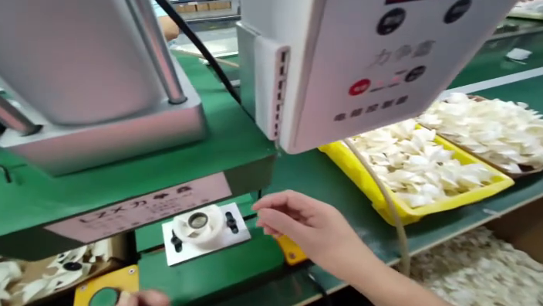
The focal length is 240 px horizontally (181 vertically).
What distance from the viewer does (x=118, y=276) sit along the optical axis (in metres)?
0.310

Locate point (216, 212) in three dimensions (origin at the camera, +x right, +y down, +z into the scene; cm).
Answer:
(-6.7, 9.0, 30.7)

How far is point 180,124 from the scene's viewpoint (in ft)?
0.336

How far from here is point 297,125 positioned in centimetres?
10.3

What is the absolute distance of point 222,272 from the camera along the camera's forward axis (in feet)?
1.042

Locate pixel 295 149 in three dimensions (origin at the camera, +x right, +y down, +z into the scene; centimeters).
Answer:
(1.1, -0.3, 11.6)

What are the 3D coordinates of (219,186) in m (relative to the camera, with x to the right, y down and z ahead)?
(-0.024, 0.019, 0.116)

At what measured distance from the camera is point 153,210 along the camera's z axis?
0.110 m

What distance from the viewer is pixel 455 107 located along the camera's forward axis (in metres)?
0.513

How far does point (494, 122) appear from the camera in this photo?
1.570 ft

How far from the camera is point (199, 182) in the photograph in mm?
105

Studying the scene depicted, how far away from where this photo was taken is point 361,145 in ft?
1.592
